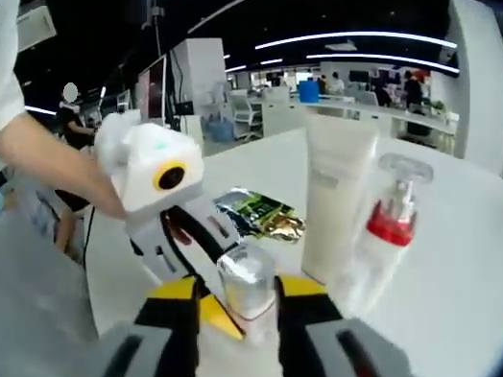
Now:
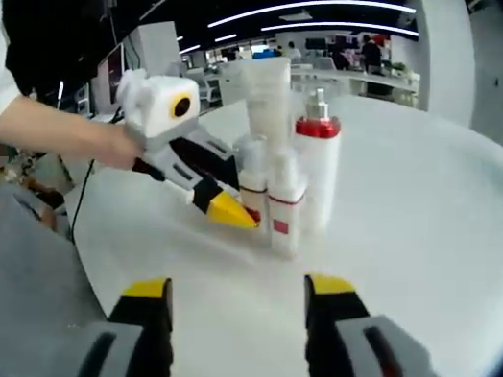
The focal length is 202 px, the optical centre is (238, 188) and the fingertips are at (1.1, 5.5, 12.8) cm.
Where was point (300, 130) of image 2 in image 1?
[372, 229]
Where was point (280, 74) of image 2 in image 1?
[360, 147]
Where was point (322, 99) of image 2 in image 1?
[407, 195]
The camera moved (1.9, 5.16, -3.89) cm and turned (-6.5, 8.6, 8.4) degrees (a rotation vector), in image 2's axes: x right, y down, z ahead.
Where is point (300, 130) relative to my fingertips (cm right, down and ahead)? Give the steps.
Same point in image 1: (372, 229)
Lens distortion: too large to triangulate
Depth ≈ 16.4 cm
Right of the camera ≈ 5.4 cm
Down from the camera ≈ -5.0 cm
From the fingertips = (right, down, depth) − fingertips = (5.4, -5.0, 16.4) − (1.1, 5.5, 12.8) = (4.3, -10.5, 3.6) cm
Would the fingertips close on that exact spot? no
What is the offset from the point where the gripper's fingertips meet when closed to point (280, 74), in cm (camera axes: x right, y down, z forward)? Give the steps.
Same point in image 1: (360, 147)
Lens distortion: too large to triangulate
Depth ≈ 15.4 cm
Right of the camera ≈ 3.8 cm
Down from the camera ≈ -10.0 cm
From the fingertips = (right, down, depth) − fingertips = (3.8, -10.0, 15.4) − (1.1, 5.5, 12.8) = (2.7, -15.5, 2.6) cm
Would the fingertips close on that exact spot? no
